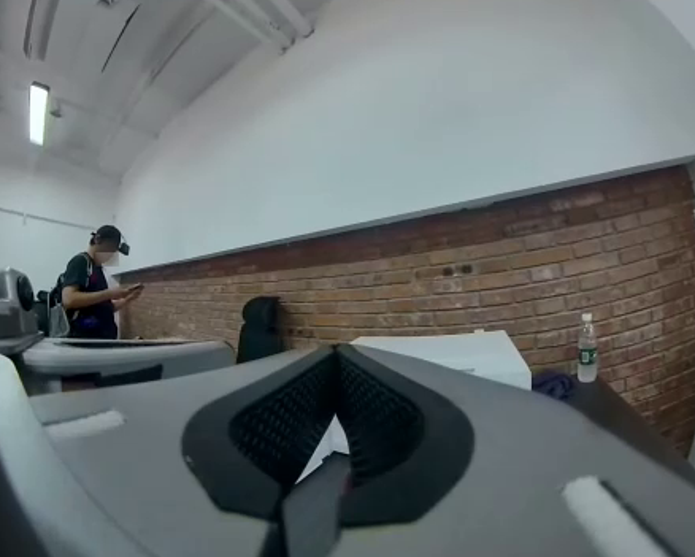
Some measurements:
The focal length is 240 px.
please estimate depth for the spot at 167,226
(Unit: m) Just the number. 1.8
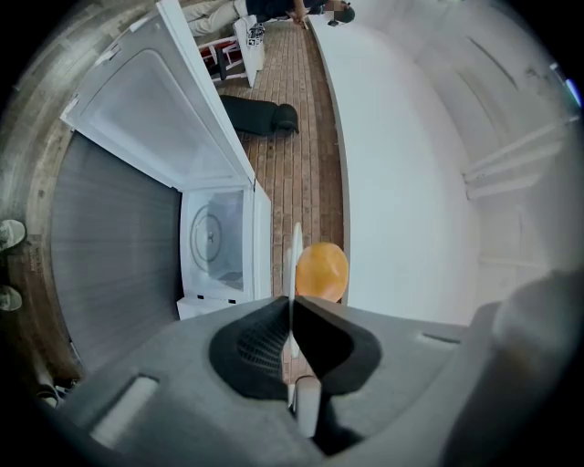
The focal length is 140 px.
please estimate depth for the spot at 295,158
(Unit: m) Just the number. 0.9
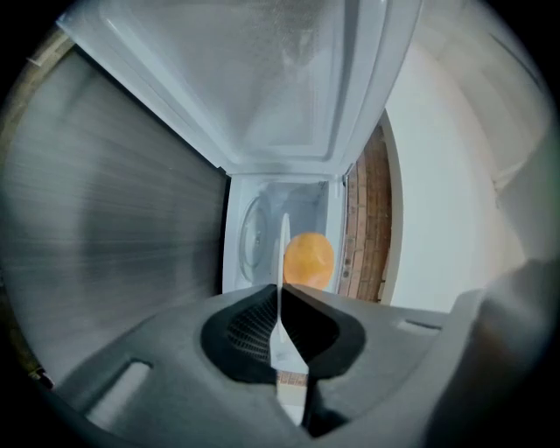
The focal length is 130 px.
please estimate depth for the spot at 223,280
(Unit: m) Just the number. 0.3
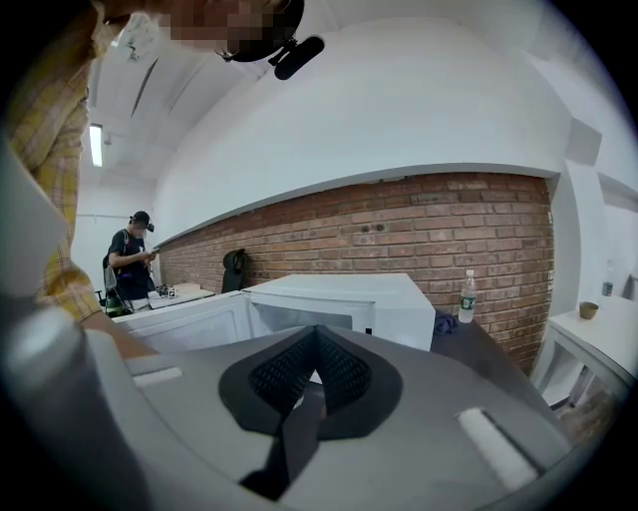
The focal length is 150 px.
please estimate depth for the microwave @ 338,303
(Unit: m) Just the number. 0.3
